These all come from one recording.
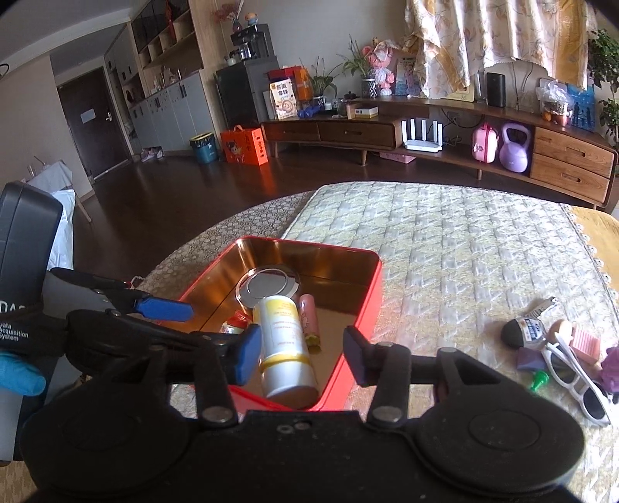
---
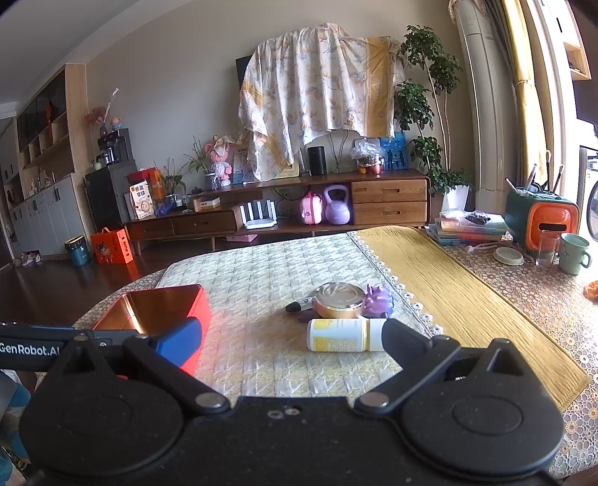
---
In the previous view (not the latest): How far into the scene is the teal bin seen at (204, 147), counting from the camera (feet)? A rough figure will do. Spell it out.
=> nine feet
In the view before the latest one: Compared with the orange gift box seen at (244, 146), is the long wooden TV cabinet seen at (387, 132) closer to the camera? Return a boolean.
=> true
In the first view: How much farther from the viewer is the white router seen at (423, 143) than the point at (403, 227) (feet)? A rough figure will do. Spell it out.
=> four feet
